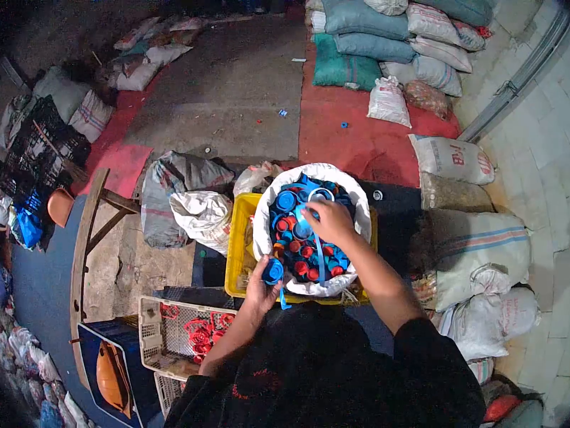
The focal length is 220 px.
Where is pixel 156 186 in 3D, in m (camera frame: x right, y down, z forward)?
(-0.815, -0.173, 1.201)

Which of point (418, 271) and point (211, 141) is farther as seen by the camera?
point (211, 141)

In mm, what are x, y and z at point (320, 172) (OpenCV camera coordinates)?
(107, -126, 657)

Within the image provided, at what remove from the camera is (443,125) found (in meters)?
1.69

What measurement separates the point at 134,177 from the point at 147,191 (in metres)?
0.58

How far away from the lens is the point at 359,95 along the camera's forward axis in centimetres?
179.4

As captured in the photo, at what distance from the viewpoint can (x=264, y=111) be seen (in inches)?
71.70

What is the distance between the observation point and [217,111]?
1.85 m

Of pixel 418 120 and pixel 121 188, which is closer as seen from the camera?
pixel 121 188

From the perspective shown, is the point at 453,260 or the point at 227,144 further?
the point at 227,144

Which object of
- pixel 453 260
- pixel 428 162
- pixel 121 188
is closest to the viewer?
pixel 453 260

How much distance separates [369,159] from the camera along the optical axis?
1570mm

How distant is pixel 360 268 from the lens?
44.5 centimetres

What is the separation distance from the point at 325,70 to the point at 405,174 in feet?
4.17

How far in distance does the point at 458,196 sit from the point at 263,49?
2.64m

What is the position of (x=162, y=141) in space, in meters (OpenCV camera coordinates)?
(-1.142, -0.662, 1.721)

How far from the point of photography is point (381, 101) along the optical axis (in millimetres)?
1576

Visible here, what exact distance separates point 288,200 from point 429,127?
1.97 meters

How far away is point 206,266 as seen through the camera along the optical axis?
1.44 meters

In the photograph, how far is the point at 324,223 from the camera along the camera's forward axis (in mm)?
494

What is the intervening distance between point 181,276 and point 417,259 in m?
1.58

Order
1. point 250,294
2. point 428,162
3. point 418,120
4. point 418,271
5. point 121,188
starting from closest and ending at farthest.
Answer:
point 250,294 → point 418,271 → point 428,162 → point 121,188 → point 418,120

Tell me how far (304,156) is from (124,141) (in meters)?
1.82
